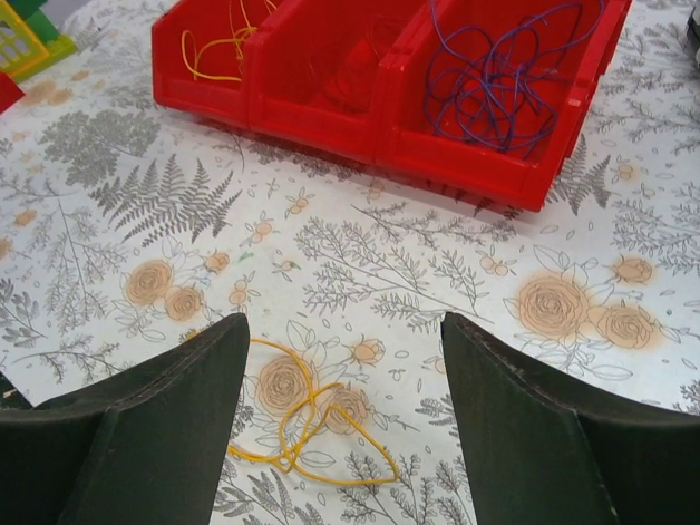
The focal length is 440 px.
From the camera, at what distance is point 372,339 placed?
27.9 centimetres

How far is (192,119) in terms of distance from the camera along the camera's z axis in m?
0.436

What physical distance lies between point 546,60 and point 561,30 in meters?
0.028

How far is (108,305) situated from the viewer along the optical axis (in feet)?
1.095

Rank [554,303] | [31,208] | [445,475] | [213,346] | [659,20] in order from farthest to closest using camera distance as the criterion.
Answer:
[31,208], [659,20], [554,303], [445,475], [213,346]

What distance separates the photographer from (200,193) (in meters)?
0.379

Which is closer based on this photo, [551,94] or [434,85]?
[434,85]

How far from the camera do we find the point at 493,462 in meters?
0.098

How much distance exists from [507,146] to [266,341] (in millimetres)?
208

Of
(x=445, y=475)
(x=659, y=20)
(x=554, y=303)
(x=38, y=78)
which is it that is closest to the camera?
(x=445, y=475)

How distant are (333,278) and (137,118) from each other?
30.3 centimetres

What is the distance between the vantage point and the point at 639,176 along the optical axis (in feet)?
0.997

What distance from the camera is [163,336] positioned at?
0.310 m

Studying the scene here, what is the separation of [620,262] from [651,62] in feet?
0.653

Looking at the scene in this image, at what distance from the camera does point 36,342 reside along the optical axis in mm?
329

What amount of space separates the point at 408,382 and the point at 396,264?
3.26 inches

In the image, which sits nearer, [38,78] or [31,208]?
[31,208]

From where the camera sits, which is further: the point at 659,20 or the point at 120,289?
the point at 659,20

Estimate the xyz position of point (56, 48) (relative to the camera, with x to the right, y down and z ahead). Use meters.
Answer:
(-0.375, -0.273, 0.554)

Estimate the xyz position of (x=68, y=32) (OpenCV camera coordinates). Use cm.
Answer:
(-38.5, -31.4, 59.4)

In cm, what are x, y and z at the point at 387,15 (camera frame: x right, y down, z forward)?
(3.5, -22.9, 40.5)

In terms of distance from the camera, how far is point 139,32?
0.554 m

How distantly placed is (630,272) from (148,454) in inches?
11.26
